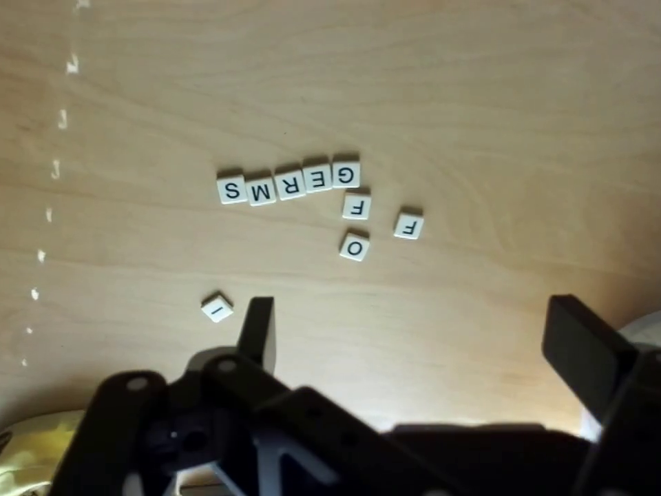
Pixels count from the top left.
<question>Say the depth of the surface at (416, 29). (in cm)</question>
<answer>30.7</answer>
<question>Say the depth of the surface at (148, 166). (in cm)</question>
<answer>33.3</answer>
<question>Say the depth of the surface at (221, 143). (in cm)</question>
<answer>33.0</answer>
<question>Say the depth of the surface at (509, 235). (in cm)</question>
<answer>39.0</answer>
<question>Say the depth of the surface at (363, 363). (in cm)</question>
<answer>44.3</answer>
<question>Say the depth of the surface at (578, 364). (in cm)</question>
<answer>14.3</answer>
